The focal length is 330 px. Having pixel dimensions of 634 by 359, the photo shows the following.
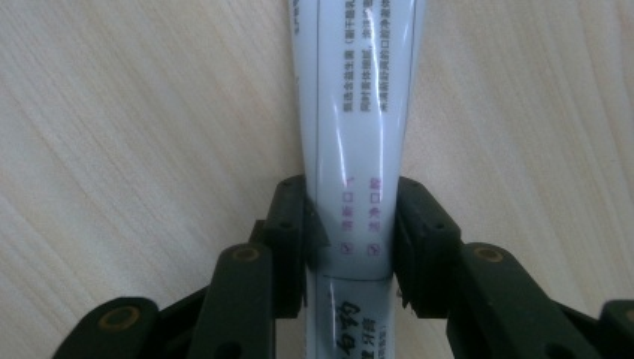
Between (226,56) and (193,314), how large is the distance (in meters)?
0.08

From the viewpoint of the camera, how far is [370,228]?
7.9cm

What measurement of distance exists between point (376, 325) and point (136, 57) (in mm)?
105

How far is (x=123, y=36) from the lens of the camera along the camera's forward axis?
0.10 m

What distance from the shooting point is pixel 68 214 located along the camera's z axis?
0.352 ft

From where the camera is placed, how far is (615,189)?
0.13m

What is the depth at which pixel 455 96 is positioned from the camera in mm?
115

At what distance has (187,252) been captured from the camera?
0.12 m

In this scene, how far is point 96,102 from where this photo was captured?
0.10m

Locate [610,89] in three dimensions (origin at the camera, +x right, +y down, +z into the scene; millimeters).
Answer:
(110, -34, 121)

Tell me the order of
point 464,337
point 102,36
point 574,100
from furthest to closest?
point 574,100
point 102,36
point 464,337

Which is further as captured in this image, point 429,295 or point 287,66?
point 287,66

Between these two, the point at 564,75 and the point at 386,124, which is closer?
the point at 386,124

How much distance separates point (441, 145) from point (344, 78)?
0.197 feet

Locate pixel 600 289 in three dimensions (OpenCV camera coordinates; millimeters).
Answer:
(123, 48, 140)

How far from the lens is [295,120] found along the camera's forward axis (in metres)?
0.11

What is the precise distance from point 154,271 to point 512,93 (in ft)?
0.47

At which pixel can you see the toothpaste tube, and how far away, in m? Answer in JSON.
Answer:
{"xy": [359, 135], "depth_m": 0.076}
